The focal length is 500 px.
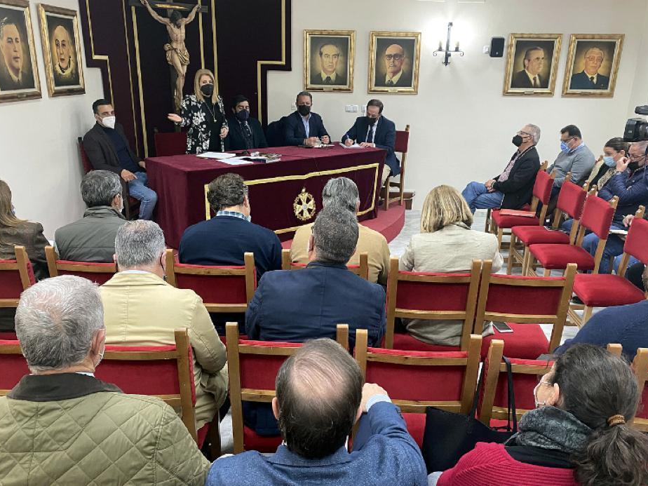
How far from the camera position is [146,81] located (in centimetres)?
636

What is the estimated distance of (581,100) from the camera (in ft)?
21.6

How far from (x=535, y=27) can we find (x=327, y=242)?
5886 millimetres

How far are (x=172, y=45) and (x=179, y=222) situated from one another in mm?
2790

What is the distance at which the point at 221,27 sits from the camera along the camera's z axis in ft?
22.1

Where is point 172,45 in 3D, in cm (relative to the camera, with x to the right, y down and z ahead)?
(-183, -239, 609)

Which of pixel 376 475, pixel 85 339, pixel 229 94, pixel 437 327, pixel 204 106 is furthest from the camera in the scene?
pixel 229 94

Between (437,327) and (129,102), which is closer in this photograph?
(437,327)

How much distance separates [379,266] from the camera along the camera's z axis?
2676 millimetres

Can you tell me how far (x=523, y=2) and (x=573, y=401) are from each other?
650cm

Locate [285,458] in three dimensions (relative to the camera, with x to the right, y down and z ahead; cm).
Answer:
(-8, 43, 101)

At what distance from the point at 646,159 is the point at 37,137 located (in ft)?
17.3

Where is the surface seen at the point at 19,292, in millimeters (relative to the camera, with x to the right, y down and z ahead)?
(-1427, 233, 2374)

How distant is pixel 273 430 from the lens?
1.83 metres

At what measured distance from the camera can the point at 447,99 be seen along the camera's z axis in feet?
22.2

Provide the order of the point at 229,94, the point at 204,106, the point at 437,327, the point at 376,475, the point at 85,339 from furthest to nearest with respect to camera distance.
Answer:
the point at 229,94
the point at 204,106
the point at 437,327
the point at 85,339
the point at 376,475

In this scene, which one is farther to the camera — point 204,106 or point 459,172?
point 459,172

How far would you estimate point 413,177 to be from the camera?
7.17 meters

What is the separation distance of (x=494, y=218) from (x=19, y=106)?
4.38 meters

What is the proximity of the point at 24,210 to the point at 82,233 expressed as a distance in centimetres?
189

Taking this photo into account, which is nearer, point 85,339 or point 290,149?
point 85,339

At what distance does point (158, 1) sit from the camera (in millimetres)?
6024

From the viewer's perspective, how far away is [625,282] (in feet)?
10.9
